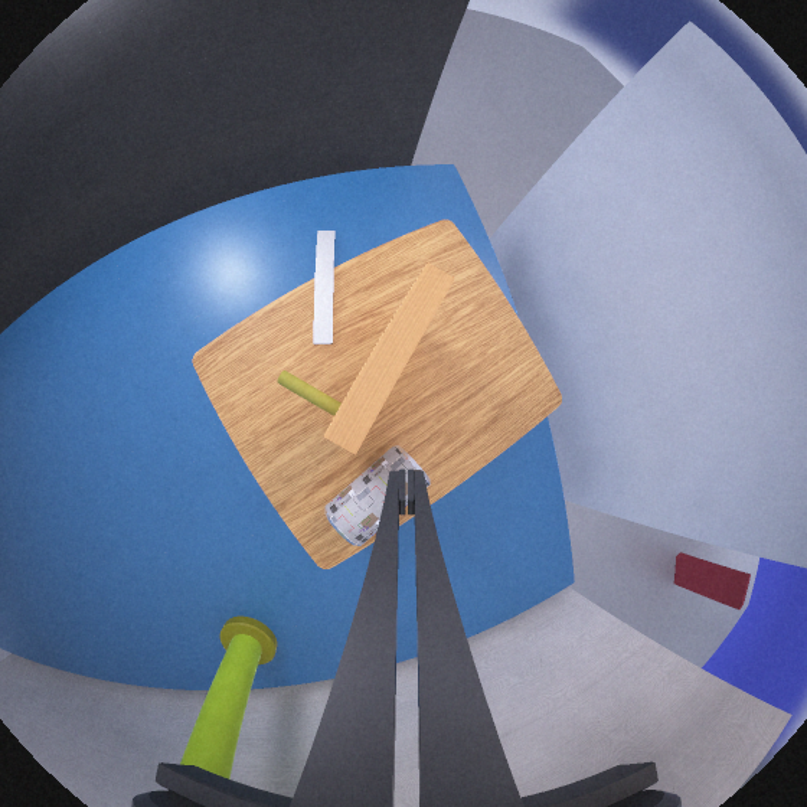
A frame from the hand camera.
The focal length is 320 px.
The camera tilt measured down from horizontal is 79 degrees.
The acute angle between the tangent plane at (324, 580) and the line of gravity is 90 degrees.
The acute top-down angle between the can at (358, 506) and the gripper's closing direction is 41 degrees.
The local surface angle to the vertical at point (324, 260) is 90 degrees.
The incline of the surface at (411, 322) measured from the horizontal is 0 degrees.
